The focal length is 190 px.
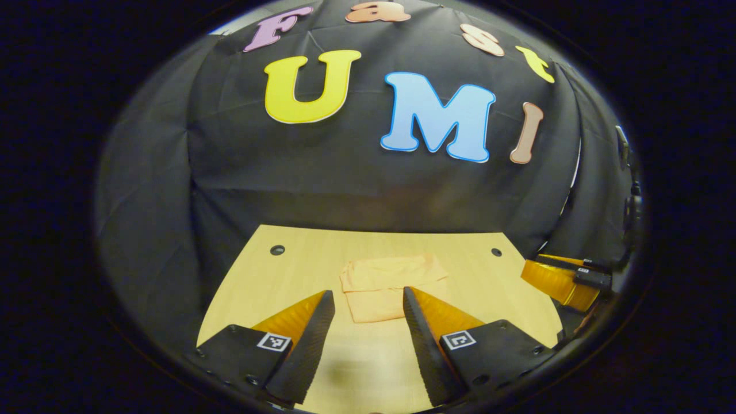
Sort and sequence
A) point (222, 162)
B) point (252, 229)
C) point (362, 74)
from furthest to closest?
point (252, 229), point (222, 162), point (362, 74)

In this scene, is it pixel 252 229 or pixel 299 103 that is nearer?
pixel 299 103

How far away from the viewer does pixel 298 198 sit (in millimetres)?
749

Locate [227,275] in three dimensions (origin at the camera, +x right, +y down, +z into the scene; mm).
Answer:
(-574, 303, 549)

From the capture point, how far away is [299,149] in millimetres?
664

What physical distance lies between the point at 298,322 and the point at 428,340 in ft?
0.28

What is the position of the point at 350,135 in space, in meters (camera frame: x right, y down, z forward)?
(-0.066, -0.327, 0.648)

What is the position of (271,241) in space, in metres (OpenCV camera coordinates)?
(-0.467, 0.169, 0.799)

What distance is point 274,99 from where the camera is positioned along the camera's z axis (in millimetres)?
554

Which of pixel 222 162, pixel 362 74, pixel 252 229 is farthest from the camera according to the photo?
pixel 252 229

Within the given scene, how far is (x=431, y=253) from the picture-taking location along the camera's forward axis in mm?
768

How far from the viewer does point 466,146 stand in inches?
25.88

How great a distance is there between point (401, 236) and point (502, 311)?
62.4 centimetres

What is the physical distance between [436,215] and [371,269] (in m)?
0.40

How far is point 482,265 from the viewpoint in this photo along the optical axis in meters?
0.68

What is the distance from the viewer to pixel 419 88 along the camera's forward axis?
0.56m

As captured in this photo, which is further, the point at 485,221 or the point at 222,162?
the point at 485,221

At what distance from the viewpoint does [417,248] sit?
0.81 meters

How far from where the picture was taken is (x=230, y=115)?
570 mm

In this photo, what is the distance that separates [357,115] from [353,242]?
623 mm

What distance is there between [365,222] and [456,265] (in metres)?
0.46

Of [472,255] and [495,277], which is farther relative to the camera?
[472,255]

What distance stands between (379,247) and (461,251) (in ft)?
1.33
